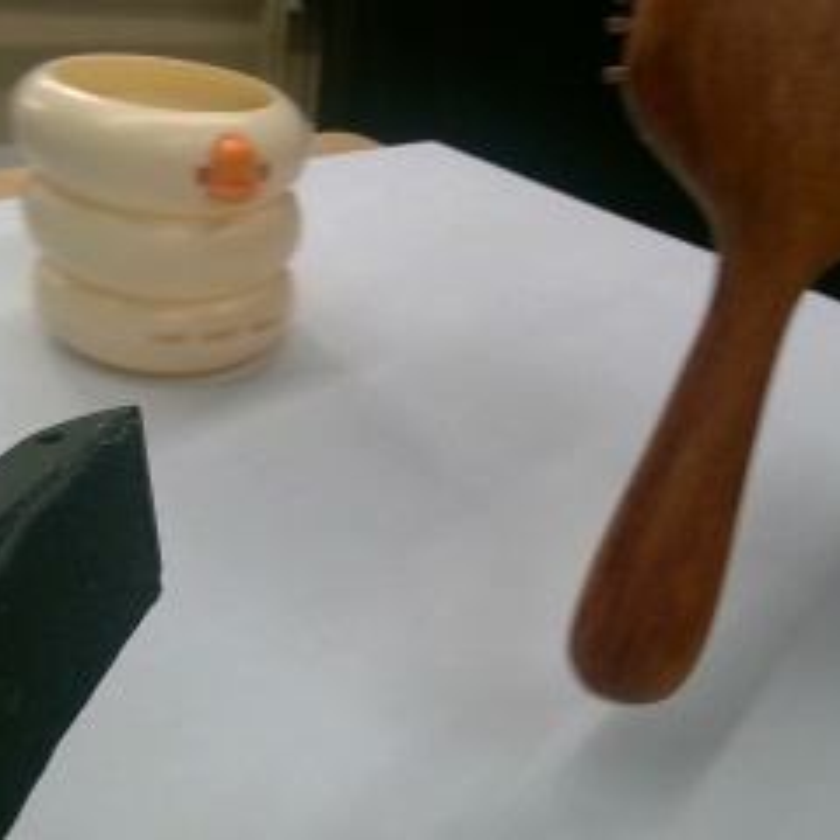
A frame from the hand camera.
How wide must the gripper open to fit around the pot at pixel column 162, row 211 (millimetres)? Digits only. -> 97
